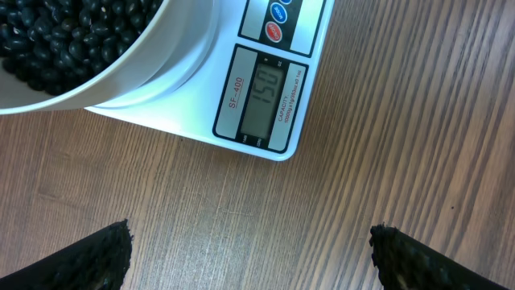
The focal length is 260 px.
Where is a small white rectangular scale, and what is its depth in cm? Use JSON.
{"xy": [236, 108], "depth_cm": 18.7}
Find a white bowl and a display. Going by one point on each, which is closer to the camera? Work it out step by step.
White bowl: at (137, 65), depth ≈ 11.5 cm
Display: at (265, 92), depth ≈ 18.8 cm
Depths: 11.5 < 18.8
Answer: white bowl
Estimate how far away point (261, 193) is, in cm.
20.6
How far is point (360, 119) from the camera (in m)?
0.20
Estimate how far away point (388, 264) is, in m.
0.09
